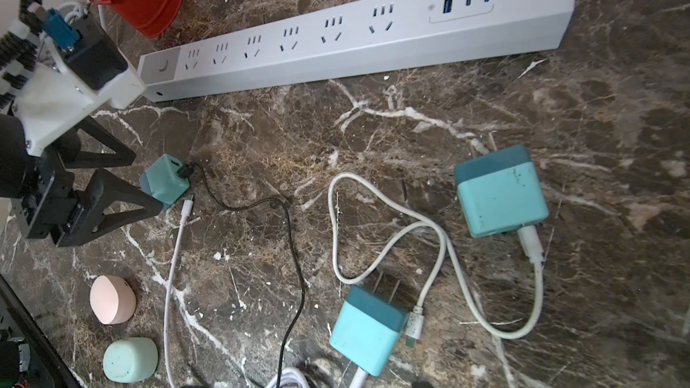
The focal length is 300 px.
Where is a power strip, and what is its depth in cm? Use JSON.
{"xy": [483, 14], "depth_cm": 19.7}
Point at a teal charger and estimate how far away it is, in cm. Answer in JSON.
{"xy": [500, 193], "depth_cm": 17.9}
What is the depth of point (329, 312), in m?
0.240
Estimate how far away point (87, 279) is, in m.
0.398
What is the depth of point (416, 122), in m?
0.236
